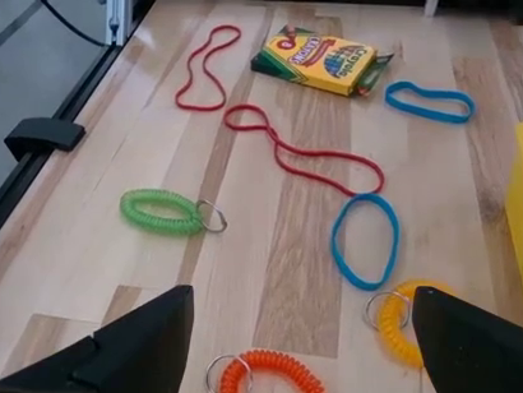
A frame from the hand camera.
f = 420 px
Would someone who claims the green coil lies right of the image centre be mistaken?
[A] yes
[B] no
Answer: A
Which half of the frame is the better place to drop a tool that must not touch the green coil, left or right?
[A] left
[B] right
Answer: B
